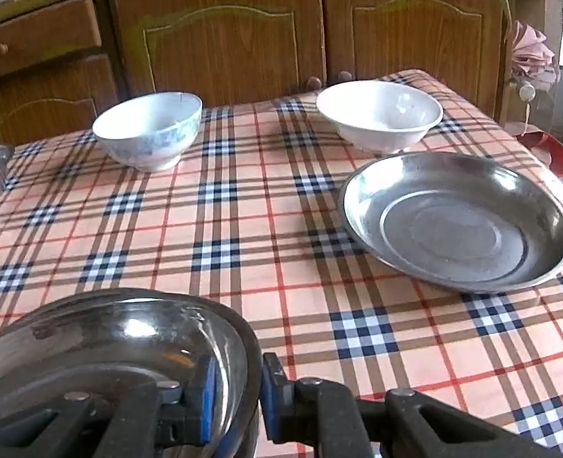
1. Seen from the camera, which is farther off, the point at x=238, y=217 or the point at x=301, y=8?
point at x=301, y=8
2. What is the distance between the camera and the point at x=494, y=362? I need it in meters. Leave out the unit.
0.248
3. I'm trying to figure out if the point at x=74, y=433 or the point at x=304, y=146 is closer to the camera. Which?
point at x=74, y=433
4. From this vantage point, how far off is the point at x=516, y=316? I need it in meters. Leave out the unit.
0.278
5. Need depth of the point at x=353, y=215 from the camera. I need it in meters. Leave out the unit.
0.362
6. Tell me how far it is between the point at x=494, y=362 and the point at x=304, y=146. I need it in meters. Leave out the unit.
0.342
